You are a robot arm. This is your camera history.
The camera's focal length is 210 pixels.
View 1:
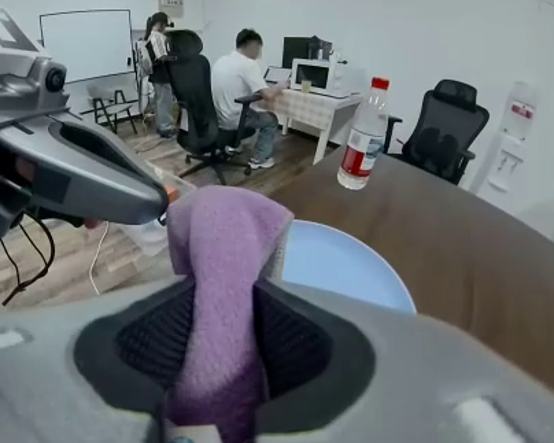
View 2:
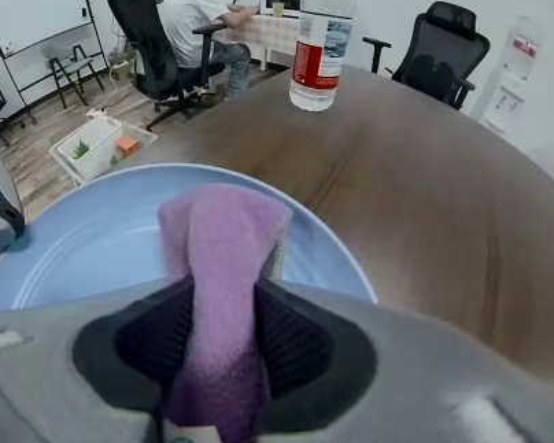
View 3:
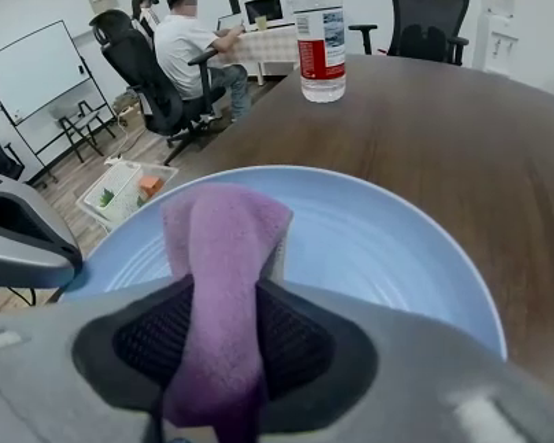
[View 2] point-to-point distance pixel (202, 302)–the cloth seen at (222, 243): 3.1 cm
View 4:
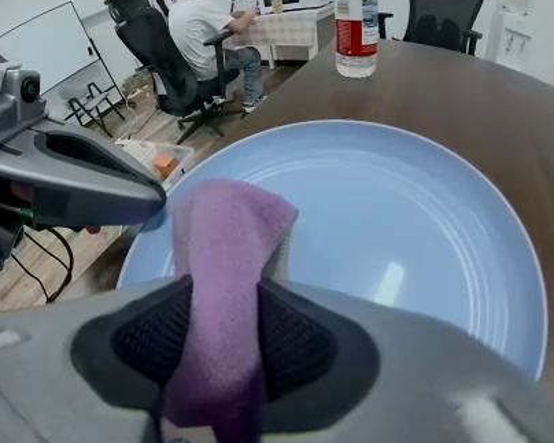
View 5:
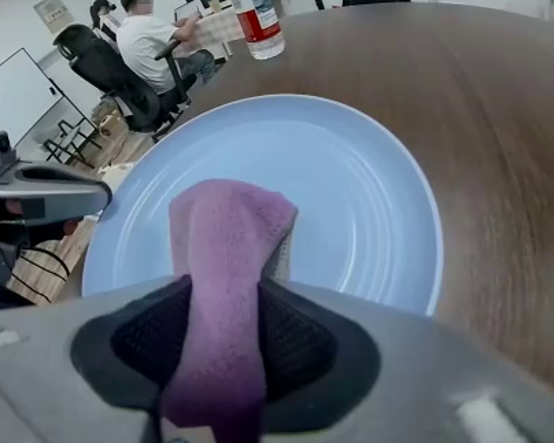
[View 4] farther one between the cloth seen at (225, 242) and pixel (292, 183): pixel (292, 183)
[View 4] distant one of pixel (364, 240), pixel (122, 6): pixel (122, 6)
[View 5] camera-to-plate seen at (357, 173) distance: 14.5 cm
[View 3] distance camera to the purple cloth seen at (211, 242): 10.4 cm
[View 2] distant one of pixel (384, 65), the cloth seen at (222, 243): pixel (384, 65)
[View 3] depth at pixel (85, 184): 148.1 cm
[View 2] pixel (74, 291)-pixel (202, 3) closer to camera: pixel (74, 291)
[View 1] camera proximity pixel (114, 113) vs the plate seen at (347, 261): the plate seen at (347, 261)
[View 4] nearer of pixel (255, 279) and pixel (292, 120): pixel (255, 279)
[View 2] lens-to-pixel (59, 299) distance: 9.5 cm
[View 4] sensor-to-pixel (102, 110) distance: 198.7 cm
